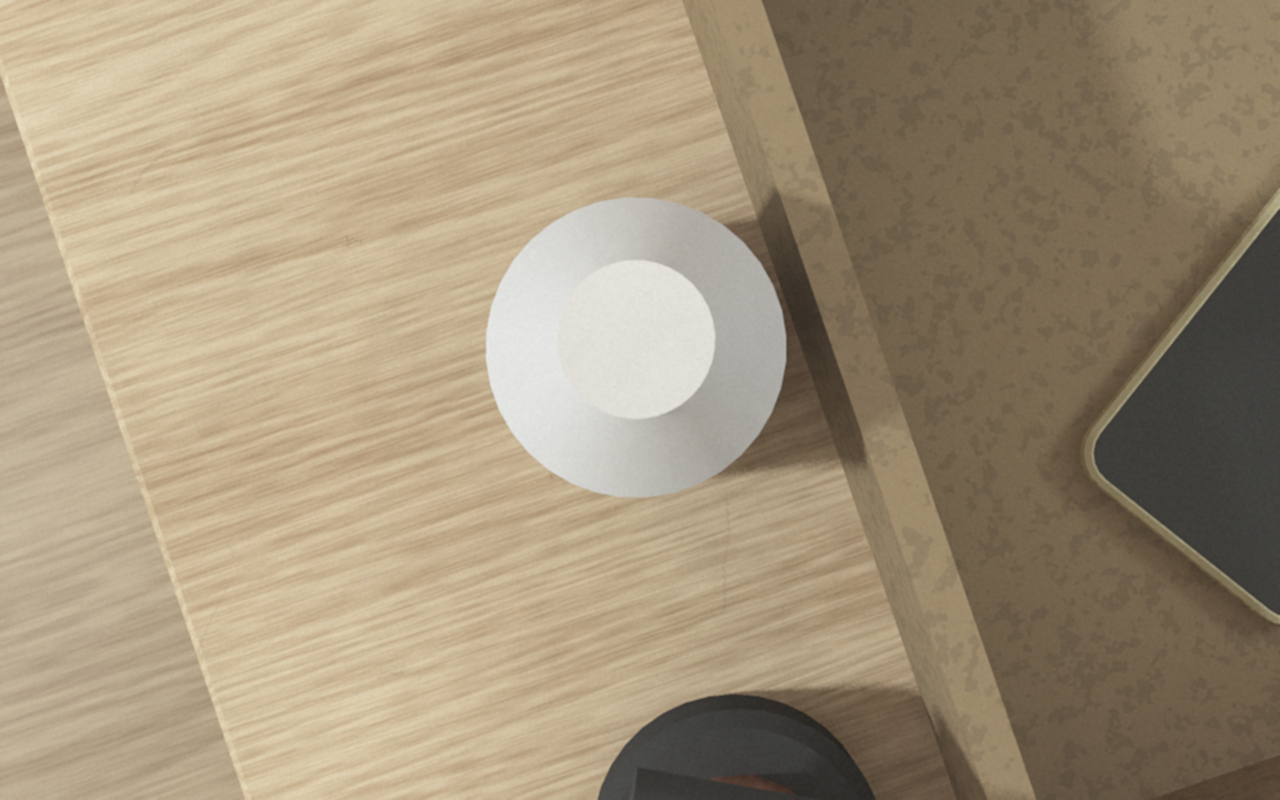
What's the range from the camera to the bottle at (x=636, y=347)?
0.391 m
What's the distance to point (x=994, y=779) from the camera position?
0.453 m
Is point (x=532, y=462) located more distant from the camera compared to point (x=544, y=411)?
yes
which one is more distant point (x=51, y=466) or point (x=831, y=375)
point (x=51, y=466)
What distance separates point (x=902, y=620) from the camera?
0.508 m
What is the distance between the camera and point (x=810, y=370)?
0.526 m
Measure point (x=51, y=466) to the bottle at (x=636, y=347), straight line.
0.812 m
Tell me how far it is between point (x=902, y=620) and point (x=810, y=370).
0.068 m
